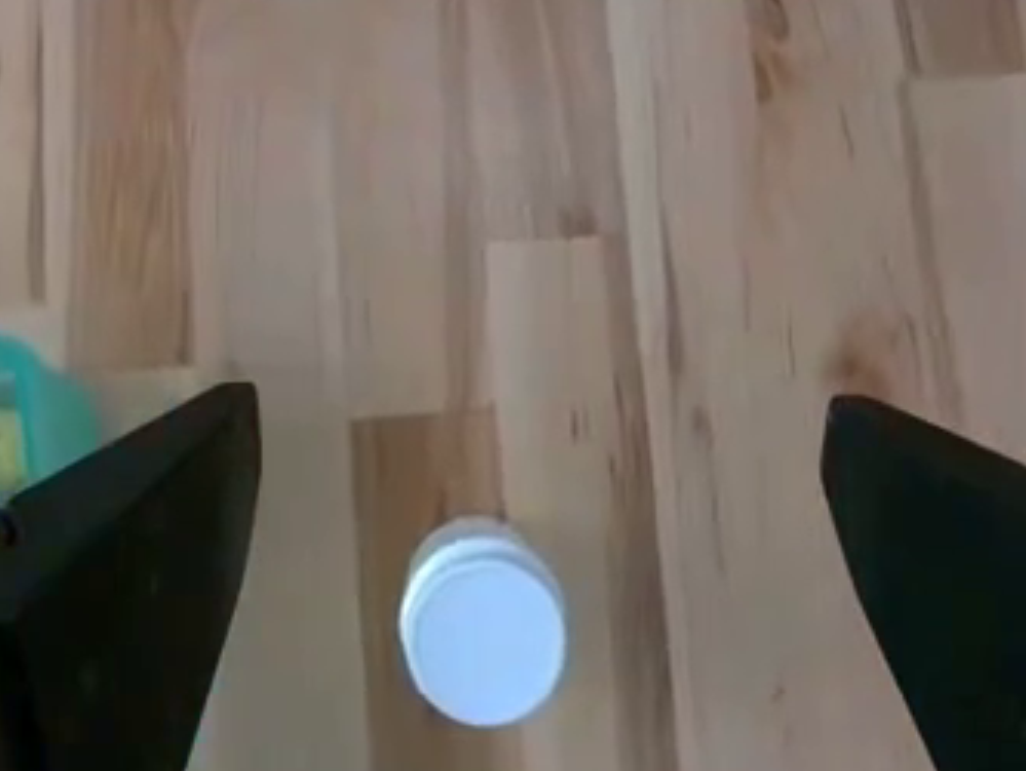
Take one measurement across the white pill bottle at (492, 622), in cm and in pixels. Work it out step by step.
Physical size ≈ 3.8 cm
Endpoints: (399, 622), (565, 622)
Apparent size = 565 - 399 = 166 px
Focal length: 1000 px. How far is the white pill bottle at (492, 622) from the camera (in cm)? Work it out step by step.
Depth = focal length × physical size / apparent size = 1000 × 3.8 / 166 = 22.9 cm
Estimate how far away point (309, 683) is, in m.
0.289
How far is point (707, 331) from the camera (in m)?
0.306
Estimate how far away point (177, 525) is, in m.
0.082
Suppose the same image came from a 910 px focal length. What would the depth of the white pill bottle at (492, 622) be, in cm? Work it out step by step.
Depth = focal length × physical size / apparent size = 910 × 3.8 / 166 = 20.8 cm
